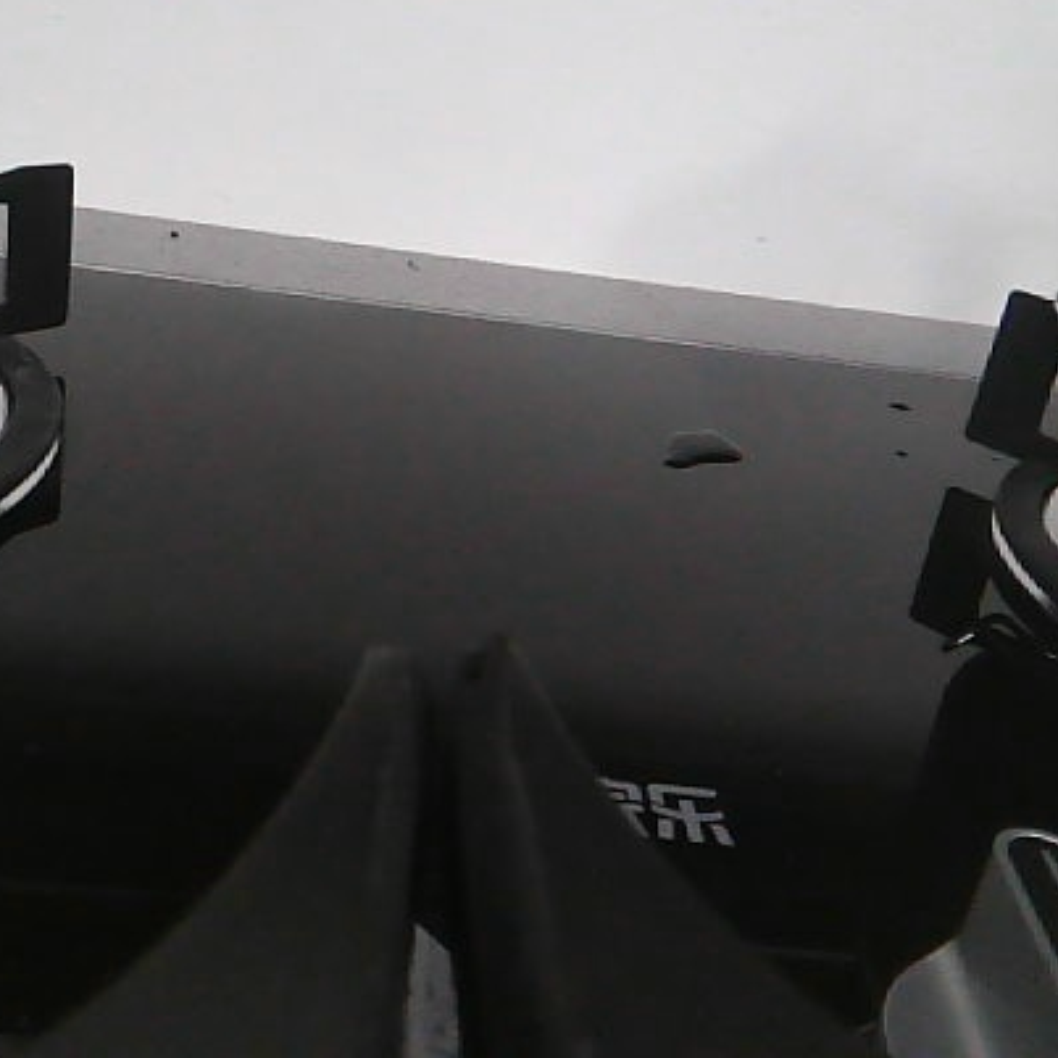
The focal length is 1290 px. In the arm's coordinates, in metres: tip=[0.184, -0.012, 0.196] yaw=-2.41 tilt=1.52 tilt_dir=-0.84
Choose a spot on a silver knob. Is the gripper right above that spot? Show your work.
Silver knob: at (1046, 967)
Where the gripper would land: below the picture
Offset right in the picture ≈ 0.082 m
Offset up in the picture ≈ 0.027 m
Picture right, in the arm's axes = (cos(yaw), sin(yaw)) = (cos(-2.41), sin(-2.41)) = (-0.744, -0.668)
Picture up, in the arm's axes = (-sin(yaw), cos(yaw)) = (0.668, -0.744)
Move = offset right * picture right + offset up * picture up = 0.082 * (-0.744, -0.668) + 0.027 * (0.668, -0.744) = (-0.043, -0.075) m
Target = tip + move = (0.184, -0.012) + (-0.043, -0.075) = (0.141, -0.087) m
Distance to move = sqrt((-0.043)^2 + (-0.075)^2) = 0.086 m
Lined up (within 0.02 m)? 0.086 >= 0.02, so no
